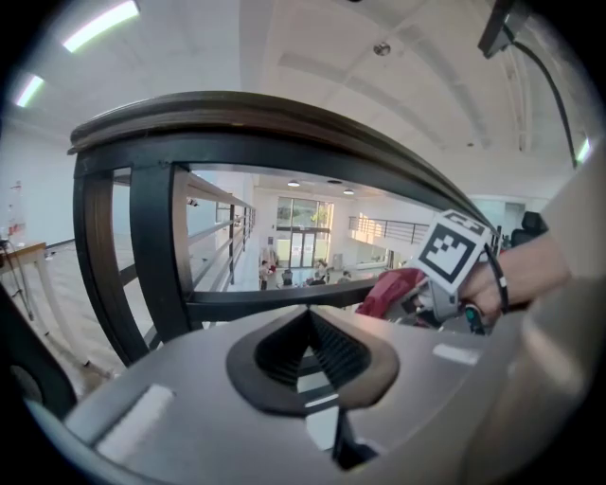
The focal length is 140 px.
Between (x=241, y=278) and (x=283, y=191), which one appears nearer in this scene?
(x=241, y=278)

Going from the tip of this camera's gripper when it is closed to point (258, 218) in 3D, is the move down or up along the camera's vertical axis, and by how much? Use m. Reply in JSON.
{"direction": "up", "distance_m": 0.823}

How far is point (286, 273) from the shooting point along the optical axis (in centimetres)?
529.7

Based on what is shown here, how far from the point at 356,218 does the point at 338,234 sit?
145.3 centimetres

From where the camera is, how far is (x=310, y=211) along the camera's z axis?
314.07 inches

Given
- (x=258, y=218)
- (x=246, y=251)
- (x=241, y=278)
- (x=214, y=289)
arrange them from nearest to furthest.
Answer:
(x=214, y=289)
(x=241, y=278)
(x=246, y=251)
(x=258, y=218)

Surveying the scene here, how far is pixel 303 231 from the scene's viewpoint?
26.183 ft

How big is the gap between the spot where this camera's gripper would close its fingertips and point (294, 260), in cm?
808.5

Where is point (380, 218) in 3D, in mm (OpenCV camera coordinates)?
(3710, -741, 6341)

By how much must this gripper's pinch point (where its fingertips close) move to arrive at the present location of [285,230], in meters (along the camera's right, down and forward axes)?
(-0.985, -0.219, 7.497)

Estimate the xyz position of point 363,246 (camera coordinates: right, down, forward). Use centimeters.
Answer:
(410.5, 90.4, 928.4)

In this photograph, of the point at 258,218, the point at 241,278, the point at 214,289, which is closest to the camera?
the point at 214,289

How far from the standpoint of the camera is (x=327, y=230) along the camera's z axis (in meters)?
8.48

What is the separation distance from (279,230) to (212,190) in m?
6.99

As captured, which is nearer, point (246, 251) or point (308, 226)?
point (246, 251)

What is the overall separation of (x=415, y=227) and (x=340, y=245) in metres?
4.60

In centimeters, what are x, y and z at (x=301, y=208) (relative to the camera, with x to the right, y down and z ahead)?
(-10.6, -138.2, 777.1)

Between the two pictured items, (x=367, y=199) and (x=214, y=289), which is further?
(x=367, y=199)

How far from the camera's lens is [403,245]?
496.2 cm

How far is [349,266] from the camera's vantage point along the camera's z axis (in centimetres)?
901.1

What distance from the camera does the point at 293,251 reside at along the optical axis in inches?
312.33

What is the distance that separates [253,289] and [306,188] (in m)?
6.66

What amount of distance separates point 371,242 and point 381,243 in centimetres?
60.4

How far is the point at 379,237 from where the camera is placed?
244.49 inches

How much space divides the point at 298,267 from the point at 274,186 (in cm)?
474.8

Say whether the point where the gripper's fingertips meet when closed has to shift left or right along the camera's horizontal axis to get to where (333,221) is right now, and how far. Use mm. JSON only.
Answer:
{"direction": "right", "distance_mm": 1797}

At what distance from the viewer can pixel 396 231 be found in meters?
5.41
